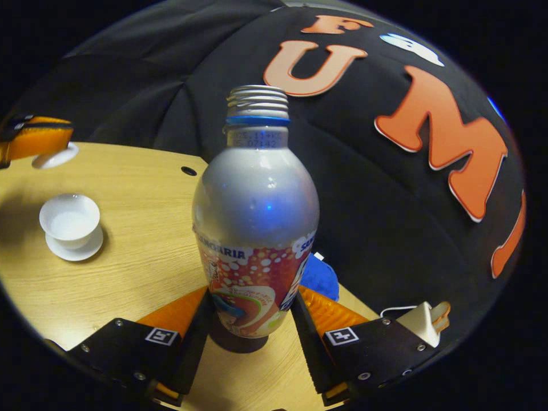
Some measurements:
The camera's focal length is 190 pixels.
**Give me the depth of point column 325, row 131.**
Around 45.7 cm.

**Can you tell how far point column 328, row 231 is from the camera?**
Around 51.2 cm.

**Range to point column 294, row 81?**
Around 44.9 cm.

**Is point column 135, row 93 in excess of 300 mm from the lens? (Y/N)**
Y.

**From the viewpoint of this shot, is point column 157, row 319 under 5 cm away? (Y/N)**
N.

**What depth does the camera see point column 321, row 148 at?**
Around 47.8 cm.

